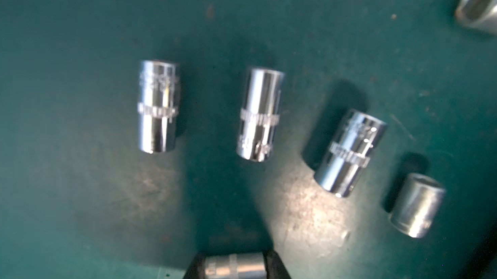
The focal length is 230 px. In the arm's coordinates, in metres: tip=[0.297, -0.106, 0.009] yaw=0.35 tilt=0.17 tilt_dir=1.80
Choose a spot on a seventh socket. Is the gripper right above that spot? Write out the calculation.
Seventh socket: pixel (234, 276)
Where the gripper would land: (237, 248)
Error right in the image ≈ -0.002 m
Error up in the image ≈ -0.005 m
Image right, in the arm's axes = (cos(yaw), sin(yaw)) = (cos(0.35), sin(0.35)) = (0.939, 0.343)
Image up, in the arm's axes = (-sin(yaw), cos(yaw)) = (-0.343, 0.939)
Move = error right × image right + error up × image up = -0.002 × (0.939, 0.343) + (-0.005) × (-0.343, 0.939) = (0.000, -0.005) m
New position = tip + move = (0.297, -0.106) + (0.000, -0.005) = (0.297, -0.111) m
Distance to move = √(0.000² + (-0.005)²) = 0.005 m
Lined up (within 0.02 m)? 0.005 < 0.02, so yes
